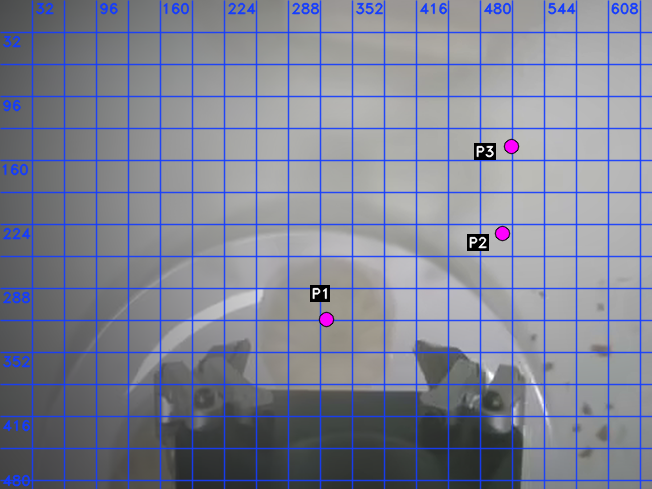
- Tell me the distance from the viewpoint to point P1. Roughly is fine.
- 266 millimeters
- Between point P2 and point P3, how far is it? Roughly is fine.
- 63 millimeters
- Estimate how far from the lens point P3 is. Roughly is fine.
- 316 millimeters
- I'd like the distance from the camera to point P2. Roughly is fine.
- 309 millimeters
